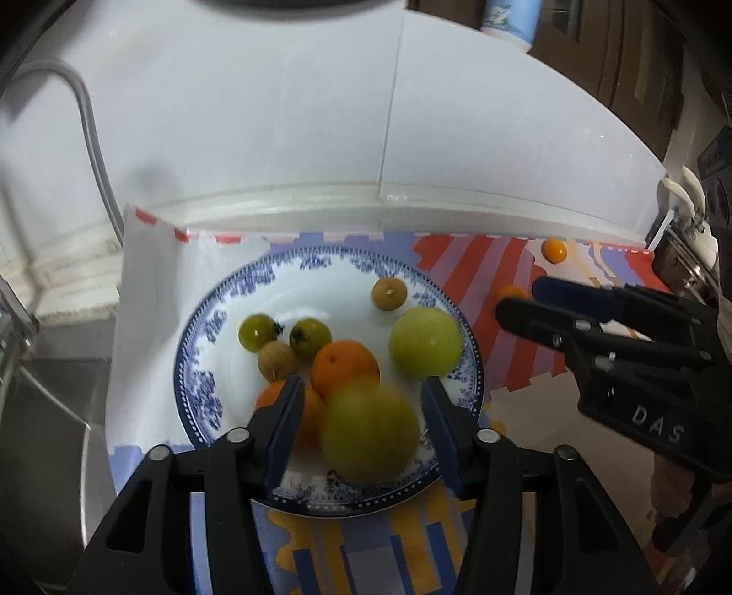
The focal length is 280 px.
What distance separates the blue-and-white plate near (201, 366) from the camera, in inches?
6.6 inches
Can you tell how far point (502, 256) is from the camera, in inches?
12.1 inches
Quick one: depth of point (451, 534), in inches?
4.7 inches
